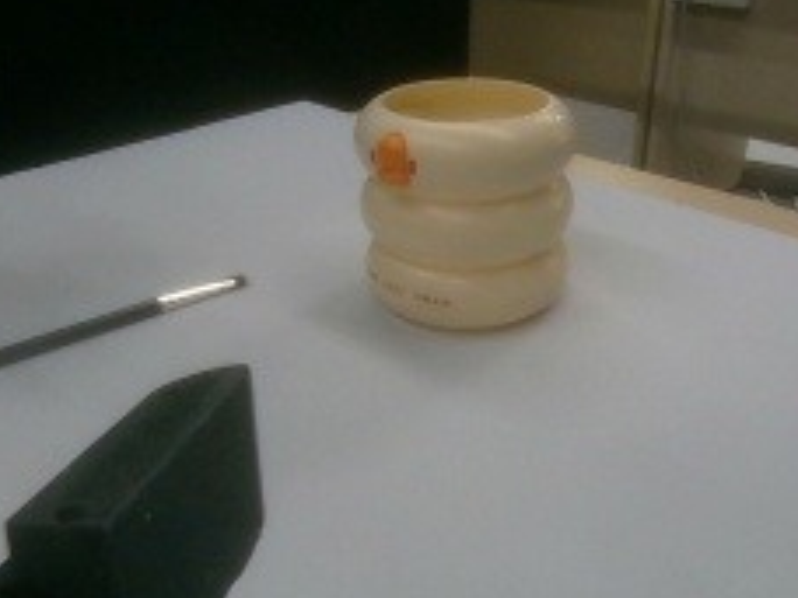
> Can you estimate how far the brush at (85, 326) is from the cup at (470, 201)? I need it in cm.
20.0
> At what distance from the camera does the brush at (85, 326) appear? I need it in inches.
14.6
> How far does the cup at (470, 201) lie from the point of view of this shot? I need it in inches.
12.9
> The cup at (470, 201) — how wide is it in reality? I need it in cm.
9.5
